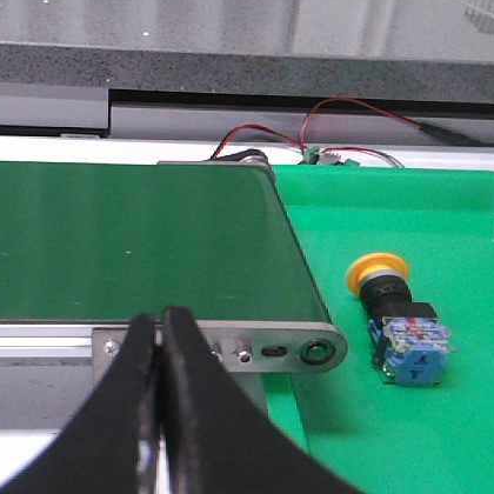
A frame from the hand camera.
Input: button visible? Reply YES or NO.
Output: YES.
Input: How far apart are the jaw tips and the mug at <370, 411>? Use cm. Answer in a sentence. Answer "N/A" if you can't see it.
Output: N/A
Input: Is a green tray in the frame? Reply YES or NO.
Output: YES.
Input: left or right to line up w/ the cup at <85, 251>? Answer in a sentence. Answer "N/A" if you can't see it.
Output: N/A
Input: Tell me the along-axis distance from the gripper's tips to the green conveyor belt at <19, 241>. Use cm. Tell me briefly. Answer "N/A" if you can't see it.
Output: 17.7 centimetres along the approach axis.
